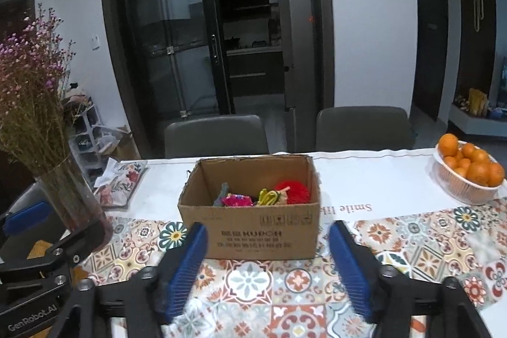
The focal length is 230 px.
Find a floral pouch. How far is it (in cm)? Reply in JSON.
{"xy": [121, 183], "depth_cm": 60.2}
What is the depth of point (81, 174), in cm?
42.4
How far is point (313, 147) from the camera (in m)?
1.938
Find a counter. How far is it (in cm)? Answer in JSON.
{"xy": [395, 192], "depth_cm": 54.4}
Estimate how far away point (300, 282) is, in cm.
38.2
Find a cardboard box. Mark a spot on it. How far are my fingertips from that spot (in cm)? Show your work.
Where the fingertips would meet: pixel (268, 229), depth ~ 12.9 cm
Cardboard box: pixel (249, 225), depth ~ 36.5 cm
Forward = object depth - fingertip depth = 36.5 - 12.9 = 23.6 cm
Right of the fingertips ~ -2.8 cm
Down from the fingertips ~ 6.1 cm
Total distance = sqrt(forward**2 + right**2 + down**2) = sqrt(23.6**2 + (-2.8)**2 + 6.1**2) = 24.5 cm
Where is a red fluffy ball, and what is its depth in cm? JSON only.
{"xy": [292, 187], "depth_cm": 46.3}
